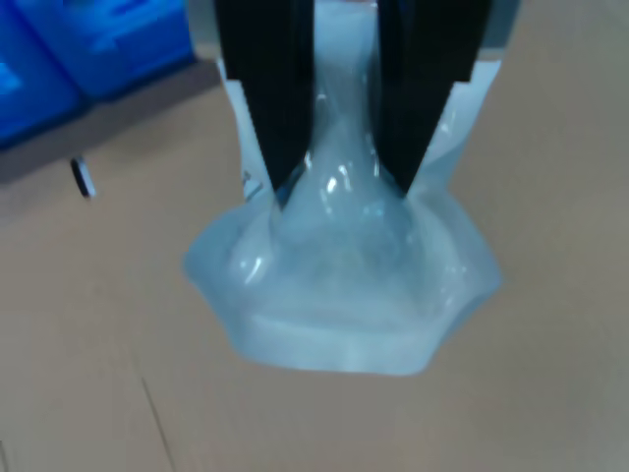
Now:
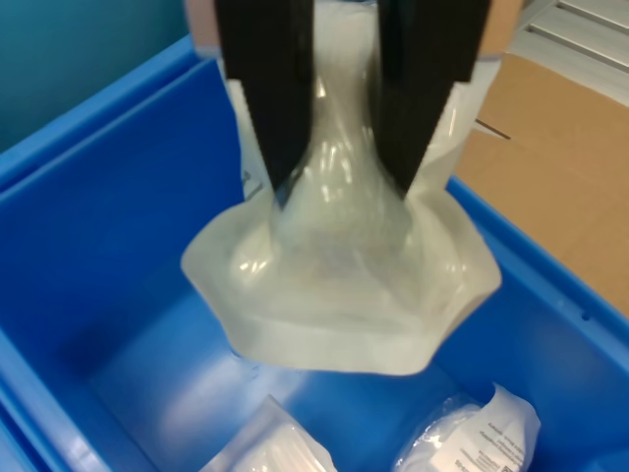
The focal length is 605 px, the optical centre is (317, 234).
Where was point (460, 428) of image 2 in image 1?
out of view
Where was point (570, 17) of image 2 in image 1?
out of view
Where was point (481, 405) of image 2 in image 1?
out of view
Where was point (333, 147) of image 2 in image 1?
moved
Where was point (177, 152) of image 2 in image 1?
out of view
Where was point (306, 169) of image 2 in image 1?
moved
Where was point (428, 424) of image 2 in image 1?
out of view
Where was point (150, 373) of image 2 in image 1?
out of view
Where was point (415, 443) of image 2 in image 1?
out of view
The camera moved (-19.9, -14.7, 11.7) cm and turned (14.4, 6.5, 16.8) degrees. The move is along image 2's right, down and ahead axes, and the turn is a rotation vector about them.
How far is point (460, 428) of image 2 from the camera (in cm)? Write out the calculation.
Match in image 1: out of view, so can't triangulate
Depth by eye ≈ 24.5 cm
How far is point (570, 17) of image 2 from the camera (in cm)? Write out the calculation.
Match in image 1: out of view, so can't triangulate
Depth by eye ≈ 48.2 cm
